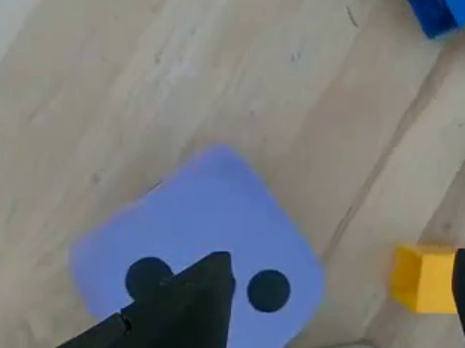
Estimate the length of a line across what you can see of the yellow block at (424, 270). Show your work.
Physical span: about 3.4 cm
Edge pixels: (424, 247), (424, 313)
Span in pixels = 313 - 247 = 66 px
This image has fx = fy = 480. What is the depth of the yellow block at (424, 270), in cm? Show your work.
Depth = focal length * physical span / span in pixels = 480 * 3.4 / 66 = 24.7 cm
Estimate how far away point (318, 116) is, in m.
0.263
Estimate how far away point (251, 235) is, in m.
0.177
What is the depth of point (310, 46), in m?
0.259
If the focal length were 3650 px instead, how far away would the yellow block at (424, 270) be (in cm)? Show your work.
Depth = focal length * physical span / span in pixels = 3650 * 3.4 / 66 = 188.0 cm
